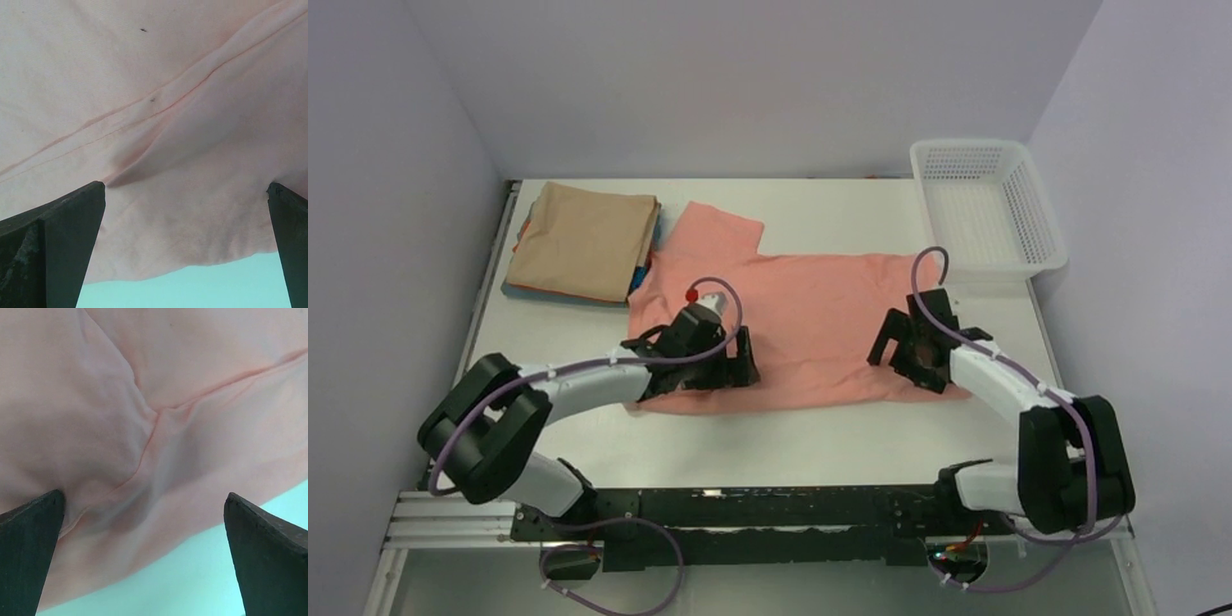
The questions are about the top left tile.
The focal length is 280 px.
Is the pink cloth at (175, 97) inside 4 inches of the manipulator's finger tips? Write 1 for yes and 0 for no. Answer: 1
